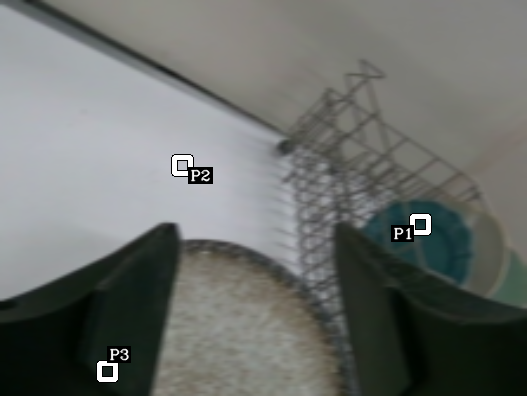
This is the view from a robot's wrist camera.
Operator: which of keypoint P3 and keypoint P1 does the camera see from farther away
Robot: Keypoint P1, I'd say.
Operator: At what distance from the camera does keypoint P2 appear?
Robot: It's about 63.6 cm away.
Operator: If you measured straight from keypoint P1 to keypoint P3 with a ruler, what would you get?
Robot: ~65.3 cm
